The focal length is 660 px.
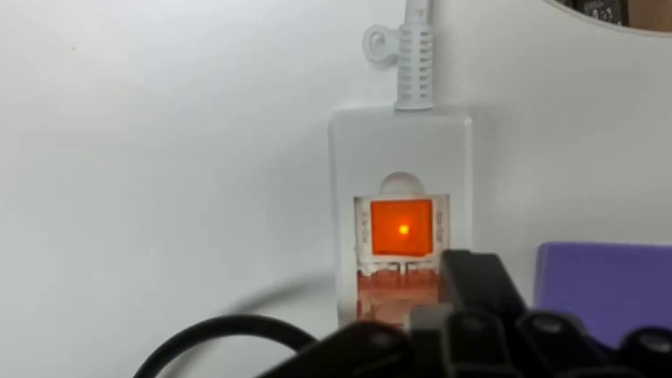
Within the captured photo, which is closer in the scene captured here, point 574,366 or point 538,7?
point 574,366

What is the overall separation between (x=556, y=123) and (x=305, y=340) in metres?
0.126

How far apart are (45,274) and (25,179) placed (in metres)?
0.041

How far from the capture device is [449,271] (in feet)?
0.511

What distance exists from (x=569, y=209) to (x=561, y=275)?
0.091 ft

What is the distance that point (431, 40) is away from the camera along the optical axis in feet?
0.769

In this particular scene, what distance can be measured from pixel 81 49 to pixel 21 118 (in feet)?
0.126

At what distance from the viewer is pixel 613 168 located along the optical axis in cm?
25.6

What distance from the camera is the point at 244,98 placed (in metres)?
0.263

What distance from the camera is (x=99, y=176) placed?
274 millimetres

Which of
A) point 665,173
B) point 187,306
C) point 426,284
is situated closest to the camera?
point 426,284

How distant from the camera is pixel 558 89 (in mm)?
251

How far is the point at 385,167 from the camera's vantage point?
0.729 ft

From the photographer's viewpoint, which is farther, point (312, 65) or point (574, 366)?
point (312, 65)

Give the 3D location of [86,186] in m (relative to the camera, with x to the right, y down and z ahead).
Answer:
(-0.103, -0.001, 0.276)

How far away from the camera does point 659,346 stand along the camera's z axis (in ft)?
0.380

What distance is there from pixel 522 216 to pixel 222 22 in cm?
14.0

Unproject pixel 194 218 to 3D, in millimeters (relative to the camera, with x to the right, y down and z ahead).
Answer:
(-59, 12, 275)

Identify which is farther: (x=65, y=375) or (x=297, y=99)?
(x=65, y=375)

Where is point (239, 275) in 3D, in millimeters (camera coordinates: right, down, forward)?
(-41, 37, 279)

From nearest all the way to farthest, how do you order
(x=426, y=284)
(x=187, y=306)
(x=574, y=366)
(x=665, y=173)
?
(x=574, y=366), (x=426, y=284), (x=665, y=173), (x=187, y=306)

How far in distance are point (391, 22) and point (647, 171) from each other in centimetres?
11.5

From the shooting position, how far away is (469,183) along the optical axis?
0.221 meters
